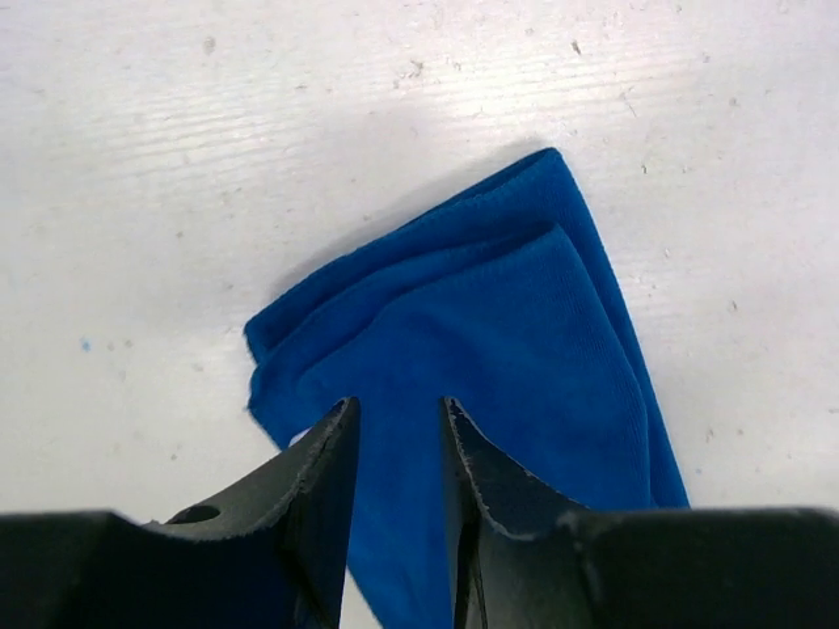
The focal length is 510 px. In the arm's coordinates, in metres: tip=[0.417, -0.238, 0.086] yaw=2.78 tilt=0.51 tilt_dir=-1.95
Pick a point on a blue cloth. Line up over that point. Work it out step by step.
Blue cloth: at (488, 304)
Going straight down, the gripper lands at: (404, 325)
Offset right in the picture ≈ 0.034 m
Offset up in the picture ≈ 0.010 m
Picture right, in the arm's axes = (cos(yaw), sin(yaw)) = (cos(2.78), sin(2.78)) = (-0.935, 0.354)
Picture up, in the arm's axes = (-sin(yaw), cos(yaw)) = (-0.354, -0.935)
Move = offset right * picture right + offset up * picture up = 0.034 * (-0.935, 0.354) + 0.010 * (-0.354, -0.935) = (-0.035, 0.003) m
Goal = tip + move = (0.417, -0.238) + (-0.035, 0.003) = (0.382, -0.235) m
Length of the move = sqrt((-0.035)^2 + 0.003^2) = 0.035 m
Already lined up (within 0.02 m)? 0.035 >= 0.02, so no
